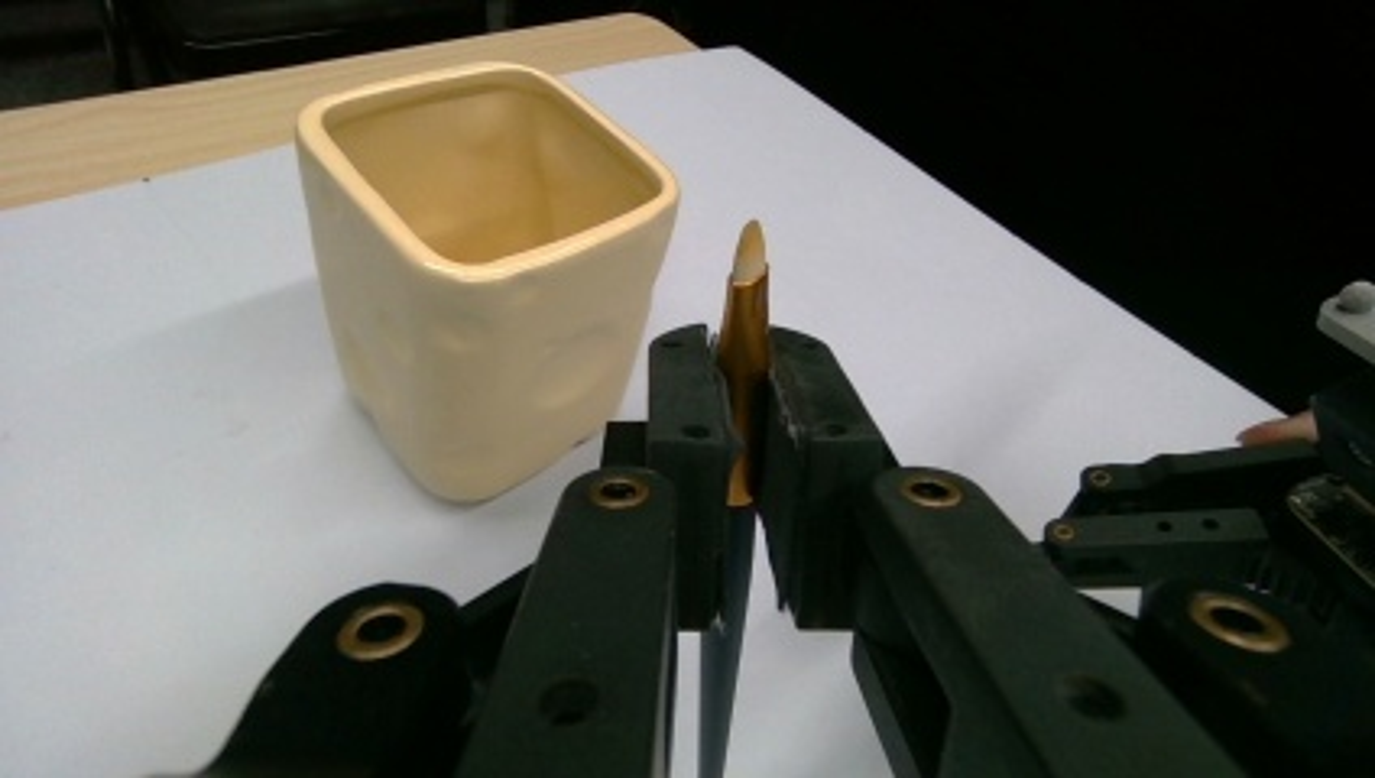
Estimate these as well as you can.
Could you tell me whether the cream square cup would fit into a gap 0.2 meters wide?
Yes.
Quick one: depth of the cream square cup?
Roughly 0.249 meters from the viewpoint.
